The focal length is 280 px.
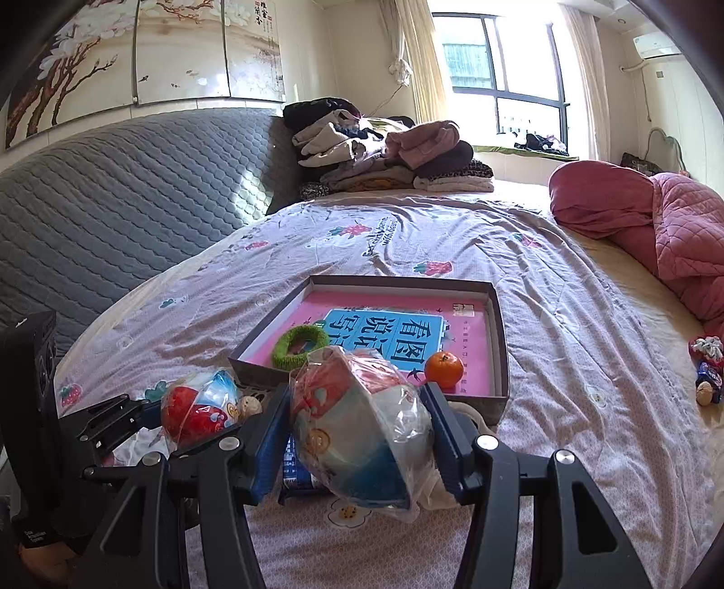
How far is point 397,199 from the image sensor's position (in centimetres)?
91.8

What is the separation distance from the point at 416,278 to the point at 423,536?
0.346 meters

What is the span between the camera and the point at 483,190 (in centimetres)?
108.6

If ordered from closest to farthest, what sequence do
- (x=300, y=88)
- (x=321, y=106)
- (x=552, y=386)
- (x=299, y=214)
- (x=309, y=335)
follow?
(x=552, y=386) → (x=309, y=335) → (x=299, y=214) → (x=321, y=106) → (x=300, y=88)

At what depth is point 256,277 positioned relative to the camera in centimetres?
55.5

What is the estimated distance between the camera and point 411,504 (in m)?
0.078

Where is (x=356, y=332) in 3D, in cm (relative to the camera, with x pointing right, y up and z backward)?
(-0.4, -2.0, -36.2)

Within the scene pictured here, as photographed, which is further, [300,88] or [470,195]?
[300,88]

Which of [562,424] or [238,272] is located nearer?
[562,424]

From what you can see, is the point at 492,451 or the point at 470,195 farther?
the point at 470,195

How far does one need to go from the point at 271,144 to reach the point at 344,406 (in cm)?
146.8

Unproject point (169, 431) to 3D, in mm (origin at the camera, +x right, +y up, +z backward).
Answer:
(-114, -68, -127)

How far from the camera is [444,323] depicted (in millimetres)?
356

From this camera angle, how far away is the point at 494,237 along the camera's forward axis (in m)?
0.578

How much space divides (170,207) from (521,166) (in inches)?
113.57

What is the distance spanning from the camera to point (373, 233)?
0.674 meters

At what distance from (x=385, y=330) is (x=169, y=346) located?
34.5 centimetres

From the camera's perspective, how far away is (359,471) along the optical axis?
0.257 feet

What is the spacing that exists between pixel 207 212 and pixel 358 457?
1.053m

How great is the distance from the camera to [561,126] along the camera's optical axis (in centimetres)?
206.6

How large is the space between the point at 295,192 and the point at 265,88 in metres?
0.868

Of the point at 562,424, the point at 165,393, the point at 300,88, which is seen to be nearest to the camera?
the point at 165,393

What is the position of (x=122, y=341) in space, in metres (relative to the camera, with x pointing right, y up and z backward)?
(-0.452, -0.046, -0.387)
